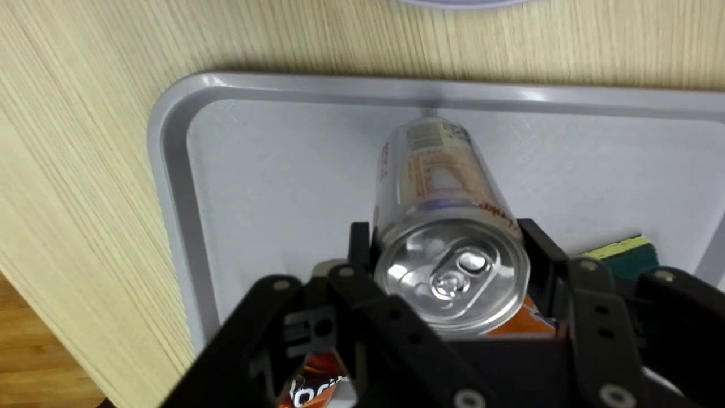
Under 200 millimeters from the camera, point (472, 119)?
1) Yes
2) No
2
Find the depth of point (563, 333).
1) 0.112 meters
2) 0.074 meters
1
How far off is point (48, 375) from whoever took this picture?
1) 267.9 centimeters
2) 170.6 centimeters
2
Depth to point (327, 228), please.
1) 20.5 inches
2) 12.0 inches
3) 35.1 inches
2
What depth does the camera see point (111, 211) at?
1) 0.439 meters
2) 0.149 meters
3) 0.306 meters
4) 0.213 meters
3
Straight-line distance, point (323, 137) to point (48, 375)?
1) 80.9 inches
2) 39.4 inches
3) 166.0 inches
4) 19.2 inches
1
